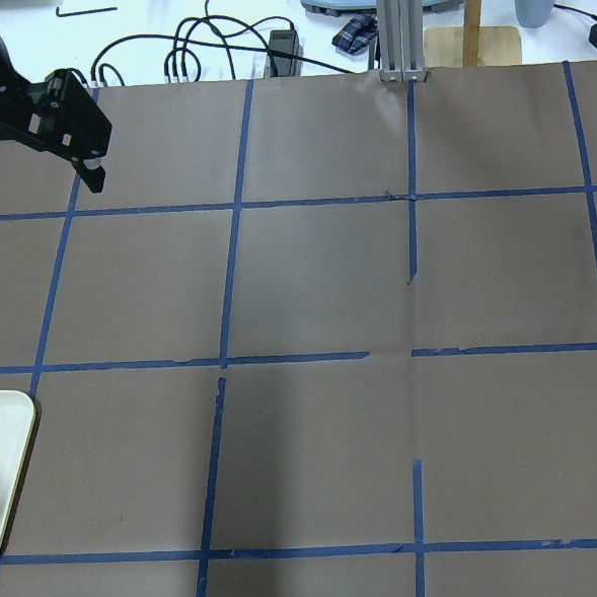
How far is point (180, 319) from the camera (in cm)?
92.4
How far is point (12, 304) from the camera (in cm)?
94.7
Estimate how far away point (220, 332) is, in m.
0.911
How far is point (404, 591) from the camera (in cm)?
76.8
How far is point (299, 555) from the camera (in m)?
0.787
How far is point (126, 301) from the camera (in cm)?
94.0
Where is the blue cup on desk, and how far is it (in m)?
(530, 13), 1.180 m
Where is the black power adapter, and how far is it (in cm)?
(284, 58), 117.6 cm
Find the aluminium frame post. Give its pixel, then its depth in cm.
(400, 22), 97.3 cm
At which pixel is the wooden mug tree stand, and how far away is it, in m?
(474, 44), 1.143 m
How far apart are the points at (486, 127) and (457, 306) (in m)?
0.304
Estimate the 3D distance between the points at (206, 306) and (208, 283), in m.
0.034
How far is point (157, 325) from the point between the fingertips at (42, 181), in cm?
37.4
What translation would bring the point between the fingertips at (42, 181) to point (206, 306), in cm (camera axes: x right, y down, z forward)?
2.9, 6.9, 37.0
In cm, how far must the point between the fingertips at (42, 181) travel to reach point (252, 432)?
38.4
